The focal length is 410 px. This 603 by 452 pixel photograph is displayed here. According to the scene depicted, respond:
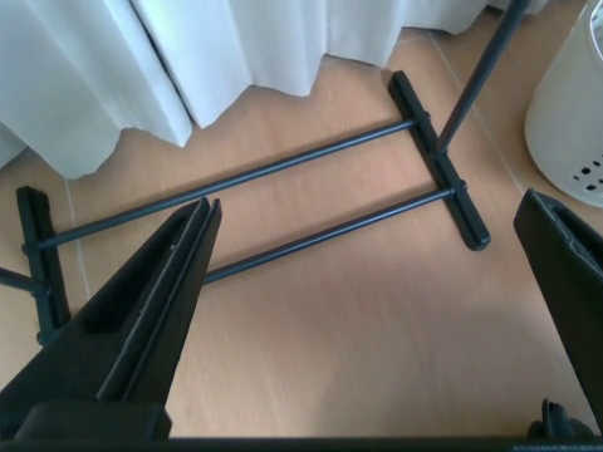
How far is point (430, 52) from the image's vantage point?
2.954ft

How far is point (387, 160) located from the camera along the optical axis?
32.19 inches

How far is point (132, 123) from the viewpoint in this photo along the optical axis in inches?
32.42

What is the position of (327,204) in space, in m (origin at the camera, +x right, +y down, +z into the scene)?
(0.051, -0.043, 0.793)

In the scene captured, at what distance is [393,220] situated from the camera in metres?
0.78

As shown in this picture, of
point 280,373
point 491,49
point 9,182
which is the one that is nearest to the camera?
point 491,49

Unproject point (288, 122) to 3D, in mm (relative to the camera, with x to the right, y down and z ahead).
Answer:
(-26, -215, 856)

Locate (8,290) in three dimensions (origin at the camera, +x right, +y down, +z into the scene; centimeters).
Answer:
(-51.4, 11.4, 76.5)

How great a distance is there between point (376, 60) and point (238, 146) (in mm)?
339

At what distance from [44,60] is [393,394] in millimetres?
744

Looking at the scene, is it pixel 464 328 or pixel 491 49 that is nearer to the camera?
pixel 491 49

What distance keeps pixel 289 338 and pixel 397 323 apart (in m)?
0.19

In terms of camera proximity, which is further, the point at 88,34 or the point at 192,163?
the point at 192,163

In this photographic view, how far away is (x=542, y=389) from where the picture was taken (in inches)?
25.95

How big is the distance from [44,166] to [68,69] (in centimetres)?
25.4

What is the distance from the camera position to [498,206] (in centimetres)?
77.3

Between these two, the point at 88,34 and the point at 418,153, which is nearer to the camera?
the point at 88,34

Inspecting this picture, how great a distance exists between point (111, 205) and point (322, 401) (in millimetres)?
531

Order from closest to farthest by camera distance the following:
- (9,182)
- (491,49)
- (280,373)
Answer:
(491,49) → (280,373) → (9,182)

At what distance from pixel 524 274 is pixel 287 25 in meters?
0.61

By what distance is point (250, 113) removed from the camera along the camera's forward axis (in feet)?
2.85

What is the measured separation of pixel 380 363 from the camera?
27.21 inches

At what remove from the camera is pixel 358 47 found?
0.83 metres
